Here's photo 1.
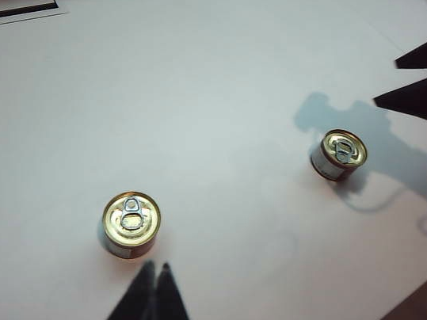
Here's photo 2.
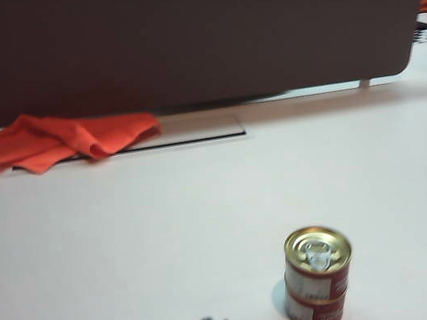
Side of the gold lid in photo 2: right.
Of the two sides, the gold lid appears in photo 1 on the left.
